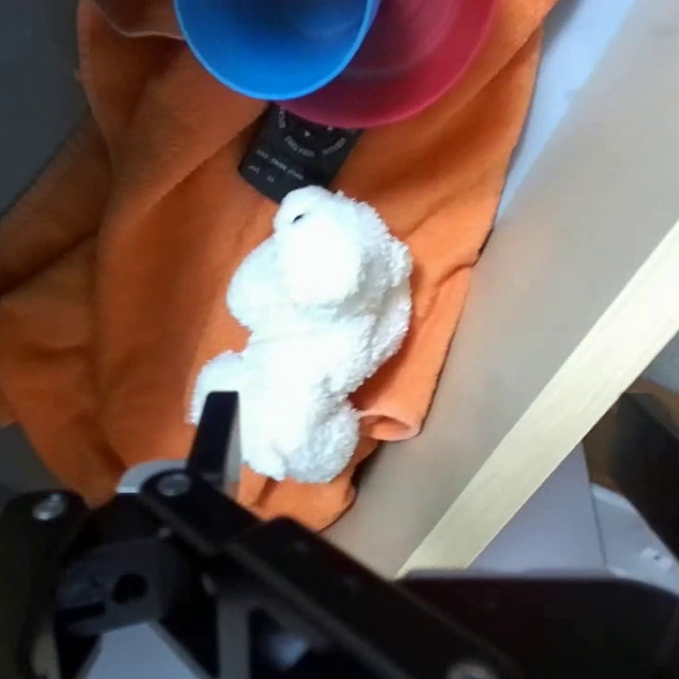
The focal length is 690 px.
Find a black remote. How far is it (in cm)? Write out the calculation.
Location: (298, 152)
Endpoints: (256, 135), (335, 174)
Size in the image = √((335 - 256)² + (174 - 135)²) = 88 px
Actual size ≈ 4.7 cm
Depth = focal length · actual size / size in the image = 690 · 4.7 / 88 = 36.9 cm
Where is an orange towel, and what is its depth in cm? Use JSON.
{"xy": [72, 323], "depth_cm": 50.3}
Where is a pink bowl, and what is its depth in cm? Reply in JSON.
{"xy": [427, 34], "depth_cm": 31.9}
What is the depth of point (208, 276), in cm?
42.2
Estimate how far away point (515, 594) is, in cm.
9.2
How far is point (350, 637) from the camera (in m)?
0.074
